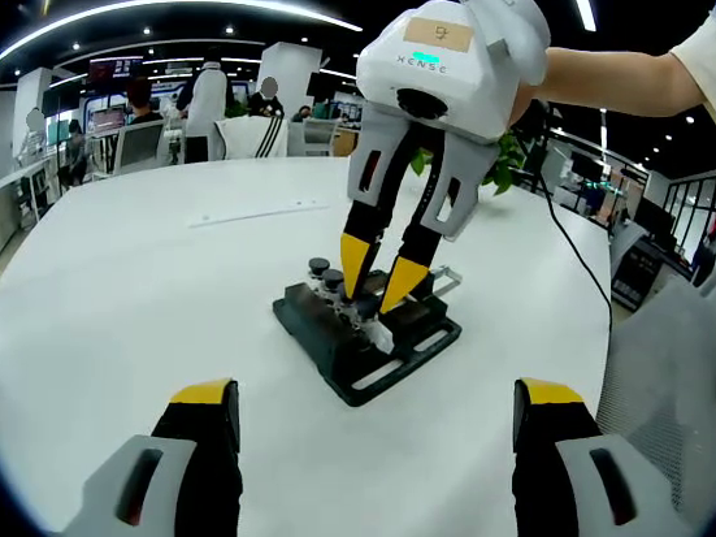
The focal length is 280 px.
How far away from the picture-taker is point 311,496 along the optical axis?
12.5cm

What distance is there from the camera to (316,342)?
0.209 metres

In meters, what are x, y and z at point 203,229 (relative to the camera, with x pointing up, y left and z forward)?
(0.065, 0.263, 0.412)

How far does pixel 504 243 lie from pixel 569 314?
0.845 feet

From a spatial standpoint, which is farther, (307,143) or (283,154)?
(307,143)

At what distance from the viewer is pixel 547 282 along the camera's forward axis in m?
0.425

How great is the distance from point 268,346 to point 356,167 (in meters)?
0.168

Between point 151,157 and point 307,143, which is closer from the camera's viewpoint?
point 151,157

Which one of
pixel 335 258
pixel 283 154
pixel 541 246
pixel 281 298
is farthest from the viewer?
pixel 283 154

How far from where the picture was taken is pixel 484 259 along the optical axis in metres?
0.465

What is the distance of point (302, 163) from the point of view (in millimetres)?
992

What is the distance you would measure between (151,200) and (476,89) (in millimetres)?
692

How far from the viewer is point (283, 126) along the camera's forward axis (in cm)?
104.5

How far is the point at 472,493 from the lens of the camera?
0.128 m

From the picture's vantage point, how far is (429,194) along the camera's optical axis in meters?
0.156

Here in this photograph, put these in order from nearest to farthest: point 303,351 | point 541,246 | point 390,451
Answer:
1. point 390,451
2. point 303,351
3. point 541,246

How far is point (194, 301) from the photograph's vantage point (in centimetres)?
26.2

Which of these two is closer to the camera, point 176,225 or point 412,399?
point 412,399

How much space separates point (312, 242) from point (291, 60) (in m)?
5.100

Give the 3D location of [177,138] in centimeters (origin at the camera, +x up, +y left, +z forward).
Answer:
(128.2, 182.0, 208.8)

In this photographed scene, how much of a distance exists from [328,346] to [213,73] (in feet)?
7.207

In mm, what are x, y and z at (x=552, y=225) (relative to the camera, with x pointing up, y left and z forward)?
(166, -753, 865)

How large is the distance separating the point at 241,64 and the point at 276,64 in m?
1.554
